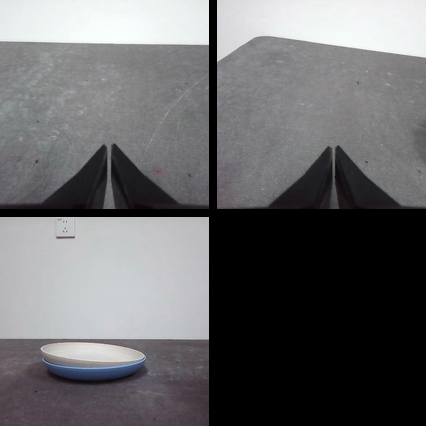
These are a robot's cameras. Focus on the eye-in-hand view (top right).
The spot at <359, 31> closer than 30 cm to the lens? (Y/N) N
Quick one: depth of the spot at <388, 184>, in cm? 24.2 cm
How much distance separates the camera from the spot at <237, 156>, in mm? 264 mm
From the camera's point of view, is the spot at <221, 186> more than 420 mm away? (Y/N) N
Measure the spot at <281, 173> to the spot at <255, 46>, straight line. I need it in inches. 19.0 in
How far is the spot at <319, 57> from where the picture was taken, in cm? 59.1 cm
